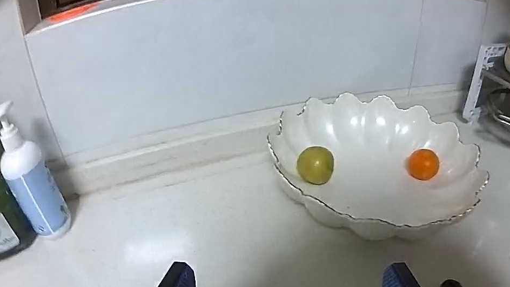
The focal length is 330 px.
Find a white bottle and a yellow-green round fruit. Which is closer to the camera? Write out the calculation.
White bottle: pixel (26, 173), depth ~ 29.4 cm
Yellow-green round fruit: pixel (314, 164), depth ~ 41.2 cm
Compare the depths: 29.4 < 41.2
Closer: white bottle
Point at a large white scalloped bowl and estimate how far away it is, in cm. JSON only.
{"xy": [371, 195], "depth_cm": 42.5}
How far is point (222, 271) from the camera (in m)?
0.340
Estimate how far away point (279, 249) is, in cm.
36.4
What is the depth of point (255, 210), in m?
0.412
